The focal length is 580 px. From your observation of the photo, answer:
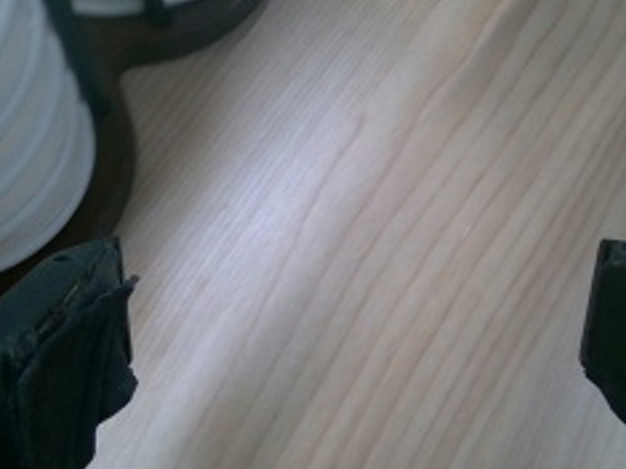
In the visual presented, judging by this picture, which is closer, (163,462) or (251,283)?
(163,462)

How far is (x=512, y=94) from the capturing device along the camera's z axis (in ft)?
0.656

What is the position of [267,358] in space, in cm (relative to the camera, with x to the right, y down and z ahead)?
(-1.3, 3.4, 15.9)

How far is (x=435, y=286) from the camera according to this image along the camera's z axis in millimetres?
171

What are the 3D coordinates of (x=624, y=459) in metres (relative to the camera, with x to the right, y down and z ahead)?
(0.085, 0.061, 0.156)

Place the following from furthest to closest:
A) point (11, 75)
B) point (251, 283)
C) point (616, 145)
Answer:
point (616, 145) > point (251, 283) > point (11, 75)

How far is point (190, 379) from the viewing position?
0.155 m

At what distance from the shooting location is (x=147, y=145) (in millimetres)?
181

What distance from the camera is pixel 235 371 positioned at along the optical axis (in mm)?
157

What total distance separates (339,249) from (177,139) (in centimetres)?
6.2

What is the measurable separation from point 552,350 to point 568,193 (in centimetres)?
5.2

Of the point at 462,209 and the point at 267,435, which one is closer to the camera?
the point at 267,435

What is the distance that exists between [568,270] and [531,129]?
5.0cm

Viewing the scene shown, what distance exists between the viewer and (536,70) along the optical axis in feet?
0.671

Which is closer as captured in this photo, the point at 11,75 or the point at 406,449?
the point at 11,75

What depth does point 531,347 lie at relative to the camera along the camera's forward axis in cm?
16.6

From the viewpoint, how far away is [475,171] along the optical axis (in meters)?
0.187

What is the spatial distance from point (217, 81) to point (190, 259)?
63 millimetres

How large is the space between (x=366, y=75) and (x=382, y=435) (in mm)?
116

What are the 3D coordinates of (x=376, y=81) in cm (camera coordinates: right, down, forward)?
(2.1, -5.1, 19.7)

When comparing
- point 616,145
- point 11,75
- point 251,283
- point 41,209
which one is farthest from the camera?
point 616,145

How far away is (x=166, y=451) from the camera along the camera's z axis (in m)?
0.147

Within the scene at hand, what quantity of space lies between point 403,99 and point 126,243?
10.1cm
